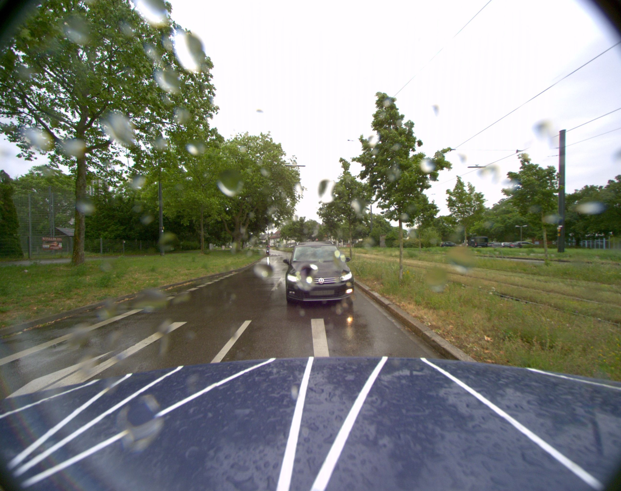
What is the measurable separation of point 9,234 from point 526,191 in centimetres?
3014

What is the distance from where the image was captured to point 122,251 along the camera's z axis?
69.1ft

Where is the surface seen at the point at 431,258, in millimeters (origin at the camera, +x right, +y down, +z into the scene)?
(10294, 868, 18790)

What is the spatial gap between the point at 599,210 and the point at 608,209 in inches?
310

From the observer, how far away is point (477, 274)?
10.4 m

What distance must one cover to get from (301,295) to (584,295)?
7889 mm

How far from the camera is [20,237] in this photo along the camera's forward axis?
13.6m

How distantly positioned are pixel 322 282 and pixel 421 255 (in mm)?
19917

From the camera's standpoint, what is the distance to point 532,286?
24.7ft

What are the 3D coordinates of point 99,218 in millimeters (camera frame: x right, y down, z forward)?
(-19417, -2721, 19920)

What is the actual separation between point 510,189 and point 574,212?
3034 centimetres

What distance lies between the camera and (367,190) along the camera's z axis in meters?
8.00

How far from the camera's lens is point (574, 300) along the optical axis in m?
5.83

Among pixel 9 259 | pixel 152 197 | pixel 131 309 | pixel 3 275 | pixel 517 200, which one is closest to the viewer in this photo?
pixel 131 309

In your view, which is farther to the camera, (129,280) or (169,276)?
(169,276)

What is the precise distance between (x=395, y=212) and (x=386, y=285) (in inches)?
92.5

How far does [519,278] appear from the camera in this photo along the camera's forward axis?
30.6ft

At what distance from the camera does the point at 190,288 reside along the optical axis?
9.82 metres

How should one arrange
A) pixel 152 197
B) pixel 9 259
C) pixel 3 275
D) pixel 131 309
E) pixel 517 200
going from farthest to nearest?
pixel 152 197, pixel 9 259, pixel 517 200, pixel 3 275, pixel 131 309

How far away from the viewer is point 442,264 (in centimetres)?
1550

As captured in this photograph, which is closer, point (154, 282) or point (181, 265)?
point (154, 282)

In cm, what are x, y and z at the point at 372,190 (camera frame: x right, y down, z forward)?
(218, -205, 777)

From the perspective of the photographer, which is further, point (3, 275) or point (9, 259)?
point (9, 259)
